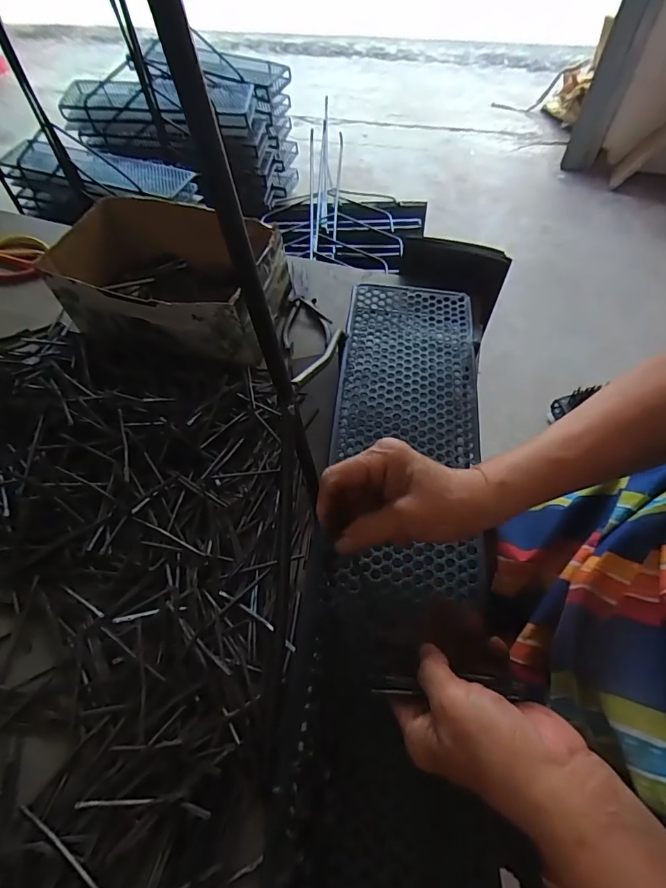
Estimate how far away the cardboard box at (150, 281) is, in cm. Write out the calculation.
Opposite edges: (41, 256), (284, 305)
Real size ≈ 34.4 cm
Size in the image = √((284 − 41)² + (305 − 256)²) = 248 px
Focal length ≈ 450 px
Depth = focal length × real size ÷ size in the image = 450 × 34.4 ÷ 248 = 62.4 cm
